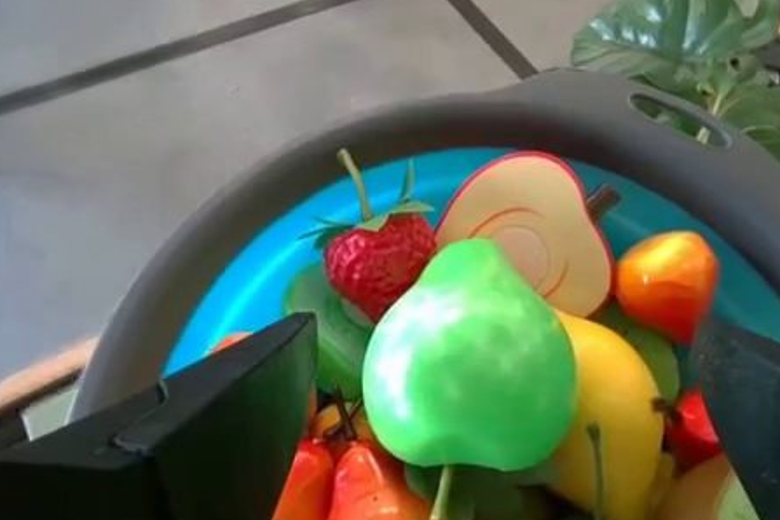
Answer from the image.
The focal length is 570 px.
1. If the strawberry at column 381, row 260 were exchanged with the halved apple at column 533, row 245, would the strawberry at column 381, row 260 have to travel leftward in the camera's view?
no
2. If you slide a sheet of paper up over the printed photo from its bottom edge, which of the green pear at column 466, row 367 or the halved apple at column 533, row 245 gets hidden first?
the green pear
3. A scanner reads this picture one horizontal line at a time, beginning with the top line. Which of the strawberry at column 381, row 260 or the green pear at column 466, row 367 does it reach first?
the strawberry
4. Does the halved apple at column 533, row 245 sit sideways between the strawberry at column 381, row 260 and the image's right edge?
yes
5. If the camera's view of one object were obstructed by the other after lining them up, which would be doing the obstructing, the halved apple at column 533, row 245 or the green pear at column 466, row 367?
the green pear
